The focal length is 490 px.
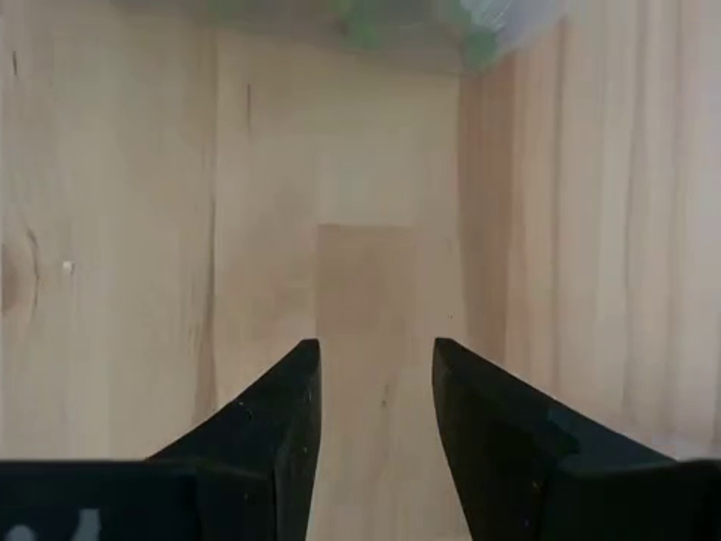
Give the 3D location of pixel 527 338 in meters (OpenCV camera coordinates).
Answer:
(0.082, 0.034, 0.242)

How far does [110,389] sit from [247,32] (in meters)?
0.174

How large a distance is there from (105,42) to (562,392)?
27.0cm

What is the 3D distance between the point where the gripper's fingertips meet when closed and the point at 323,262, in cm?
12.1

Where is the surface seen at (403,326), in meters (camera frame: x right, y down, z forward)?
(0.020, 0.027, 0.233)

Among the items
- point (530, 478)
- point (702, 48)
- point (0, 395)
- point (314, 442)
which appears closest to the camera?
point (530, 478)

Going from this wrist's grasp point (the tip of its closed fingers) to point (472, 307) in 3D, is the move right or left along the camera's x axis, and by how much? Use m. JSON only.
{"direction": "right", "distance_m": 0.049}

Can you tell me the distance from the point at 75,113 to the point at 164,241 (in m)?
0.068

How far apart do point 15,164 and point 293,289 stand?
0.440 feet

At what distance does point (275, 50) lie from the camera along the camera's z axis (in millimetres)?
220

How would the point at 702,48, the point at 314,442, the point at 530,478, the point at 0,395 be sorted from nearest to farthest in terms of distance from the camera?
the point at 530,478 → the point at 314,442 → the point at 0,395 → the point at 702,48

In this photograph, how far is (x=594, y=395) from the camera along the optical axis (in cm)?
24.8

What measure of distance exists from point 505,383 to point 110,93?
8.27 inches

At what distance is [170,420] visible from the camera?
21.9 cm

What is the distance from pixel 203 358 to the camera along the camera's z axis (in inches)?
8.66

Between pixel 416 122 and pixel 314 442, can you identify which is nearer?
pixel 314 442

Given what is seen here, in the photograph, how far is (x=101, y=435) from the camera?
0.704 ft

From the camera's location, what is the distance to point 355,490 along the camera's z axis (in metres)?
0.233

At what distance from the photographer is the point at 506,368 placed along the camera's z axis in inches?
9.49

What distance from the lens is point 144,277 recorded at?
0.705ft

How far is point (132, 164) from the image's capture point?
0.212m

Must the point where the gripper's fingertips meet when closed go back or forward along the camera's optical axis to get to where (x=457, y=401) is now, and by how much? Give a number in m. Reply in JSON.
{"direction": "back", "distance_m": 0.020}

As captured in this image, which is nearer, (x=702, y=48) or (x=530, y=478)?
(x=530, y=478)

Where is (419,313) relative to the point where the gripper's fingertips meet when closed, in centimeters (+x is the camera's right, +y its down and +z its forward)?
(2.3, 0.1, 12.4)

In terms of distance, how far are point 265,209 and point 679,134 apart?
21.0 cm

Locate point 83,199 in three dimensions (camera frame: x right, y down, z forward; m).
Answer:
(-0.124, -0.032, 0.210)
